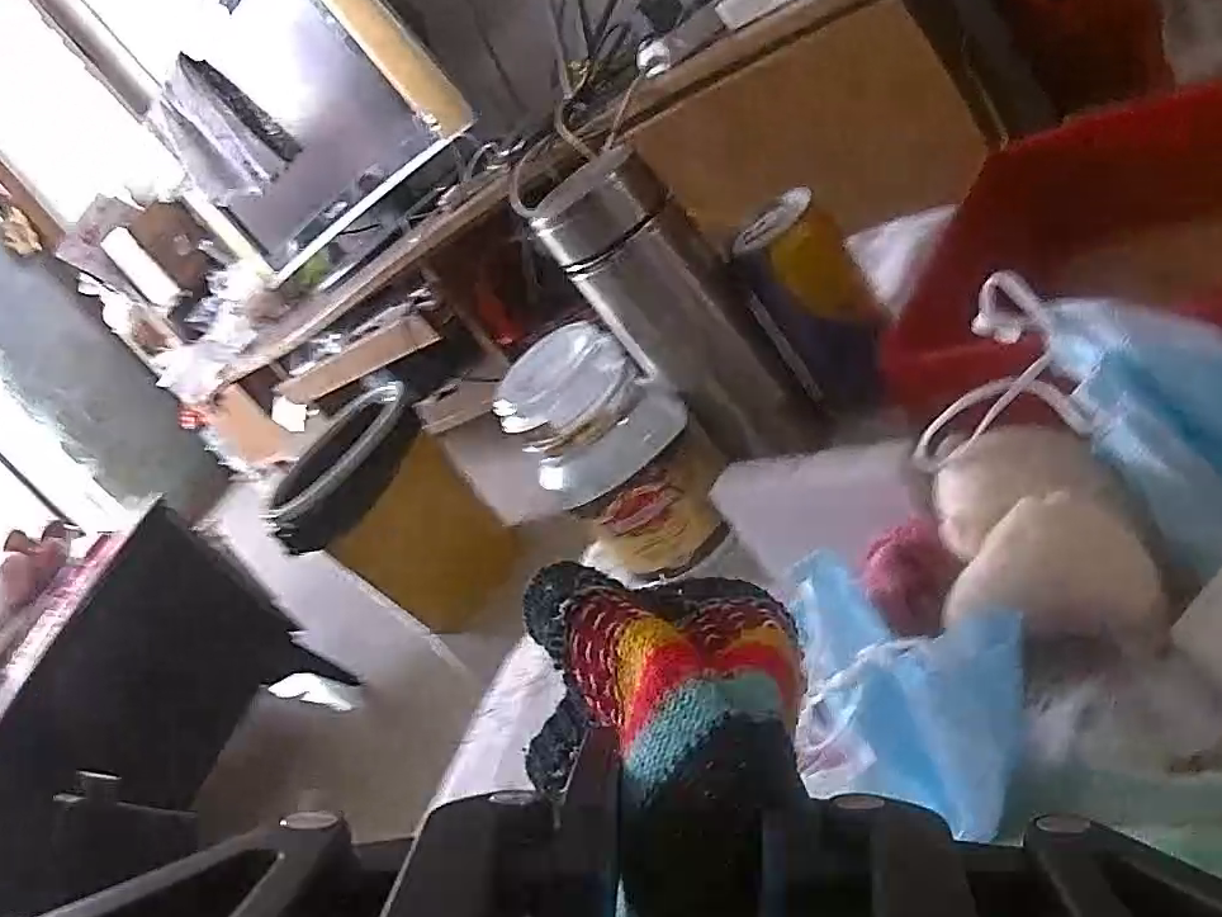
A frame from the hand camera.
Tell me how wide the jar @ 617,447 is.
A: 4 centimeters
B: 15 centimeters
C: 7 centimeters
Answer:
C
Tell me how wide the can @ 808,292 is.
A: 5 centimeters
B: 9 centimeters
Answer:
A
Sanity check: how long is the can @ 808,292 really?
A: 5 centimeters
B: 24 centimeters
C: 11 centimeters
Answer:
C
